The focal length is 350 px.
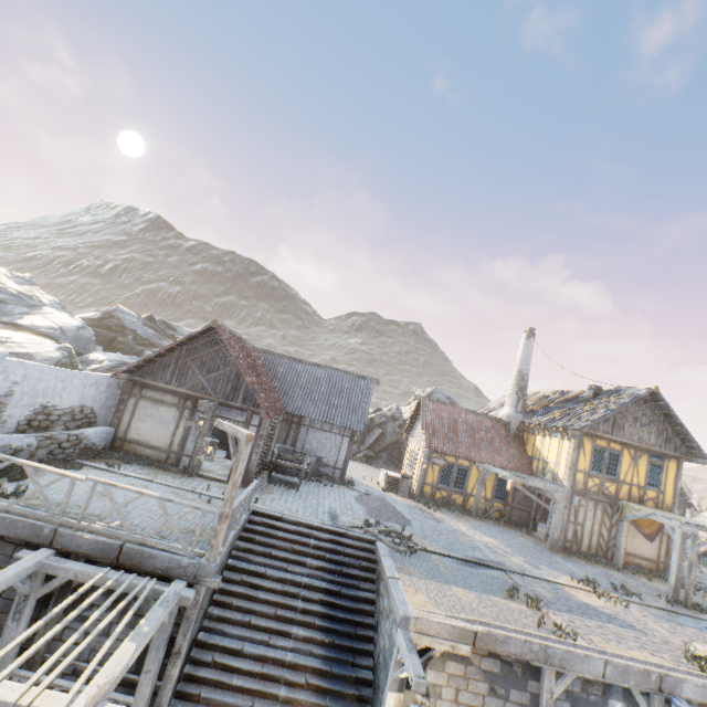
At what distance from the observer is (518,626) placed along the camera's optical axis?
8.93 metres

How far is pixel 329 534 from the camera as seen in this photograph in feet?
39.4

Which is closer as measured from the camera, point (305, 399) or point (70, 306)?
point (305, 399)

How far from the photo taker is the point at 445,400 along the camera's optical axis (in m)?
30.5

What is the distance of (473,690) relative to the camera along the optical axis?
317 inches

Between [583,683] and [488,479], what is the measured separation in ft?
40.1

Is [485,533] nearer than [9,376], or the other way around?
[9,376]

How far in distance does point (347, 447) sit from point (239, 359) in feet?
28.8

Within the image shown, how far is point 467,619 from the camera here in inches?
335

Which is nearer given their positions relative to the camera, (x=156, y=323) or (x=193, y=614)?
(x=193, y=614)

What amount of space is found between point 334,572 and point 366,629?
5.58ft

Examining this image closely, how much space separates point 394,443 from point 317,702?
69.8 feet

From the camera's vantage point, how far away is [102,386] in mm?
13305

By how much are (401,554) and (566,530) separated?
10.8 m

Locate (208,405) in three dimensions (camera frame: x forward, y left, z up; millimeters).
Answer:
(12969, 5329, -1925)

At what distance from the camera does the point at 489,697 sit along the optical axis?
317 inches

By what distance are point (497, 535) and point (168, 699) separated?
14595 mm

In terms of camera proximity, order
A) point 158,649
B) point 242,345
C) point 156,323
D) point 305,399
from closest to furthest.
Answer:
point 158,649 < point 242,345 < point 305,399 < point 156,323

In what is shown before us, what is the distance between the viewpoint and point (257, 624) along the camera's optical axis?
925cm

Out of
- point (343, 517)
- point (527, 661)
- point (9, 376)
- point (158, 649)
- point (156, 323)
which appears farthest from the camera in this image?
point (156, 323)

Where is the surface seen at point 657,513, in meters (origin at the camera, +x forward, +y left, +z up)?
(15.52, -13.36, -7.01)

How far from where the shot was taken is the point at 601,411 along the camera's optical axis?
17.6 meters

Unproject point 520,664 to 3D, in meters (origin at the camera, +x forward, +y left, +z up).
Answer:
(8.32, -3.94, -7.32)
